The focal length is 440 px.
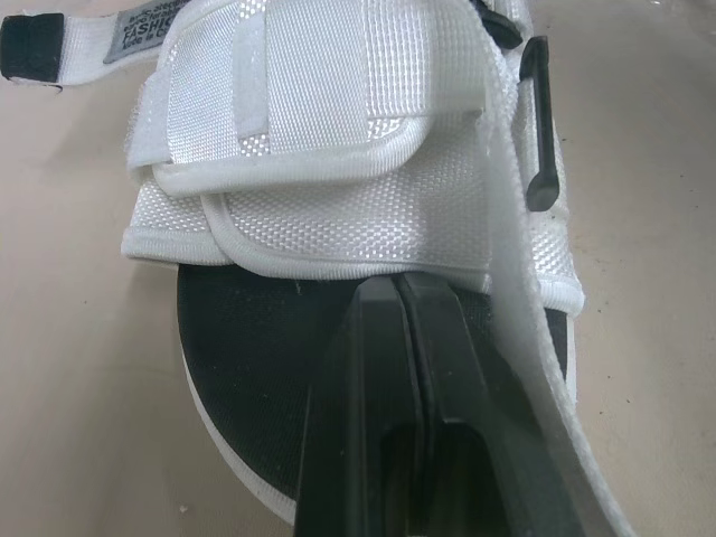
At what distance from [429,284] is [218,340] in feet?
0.18

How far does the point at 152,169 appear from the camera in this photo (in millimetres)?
112

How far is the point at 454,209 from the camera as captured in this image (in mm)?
90

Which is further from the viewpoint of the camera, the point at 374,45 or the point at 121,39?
the point at 121,39

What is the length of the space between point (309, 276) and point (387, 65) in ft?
0.15

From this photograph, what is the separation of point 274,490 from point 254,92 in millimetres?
87

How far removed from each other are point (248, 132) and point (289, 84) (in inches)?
0.55

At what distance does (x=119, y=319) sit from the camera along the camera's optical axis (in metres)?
0.14

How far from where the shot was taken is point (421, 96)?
0.283ft

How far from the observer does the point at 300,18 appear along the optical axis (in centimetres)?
9.8

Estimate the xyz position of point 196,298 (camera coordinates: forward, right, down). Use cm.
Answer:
(11.0, -4.1, 0.7)

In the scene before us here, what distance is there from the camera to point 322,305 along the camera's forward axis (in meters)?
0.10

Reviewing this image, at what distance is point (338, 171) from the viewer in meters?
0.09

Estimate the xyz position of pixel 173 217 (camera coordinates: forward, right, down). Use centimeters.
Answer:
(11.2, -4.8, -1.3)

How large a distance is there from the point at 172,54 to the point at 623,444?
0.470 feet

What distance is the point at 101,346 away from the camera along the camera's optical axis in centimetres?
13.1

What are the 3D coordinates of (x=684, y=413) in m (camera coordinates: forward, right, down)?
(0.104, 0.078, 0.035)

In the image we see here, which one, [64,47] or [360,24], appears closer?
[360,24]

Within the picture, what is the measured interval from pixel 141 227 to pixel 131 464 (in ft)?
0.20

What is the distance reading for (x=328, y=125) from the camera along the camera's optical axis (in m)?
0.09

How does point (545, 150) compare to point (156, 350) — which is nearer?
point (545, 150)
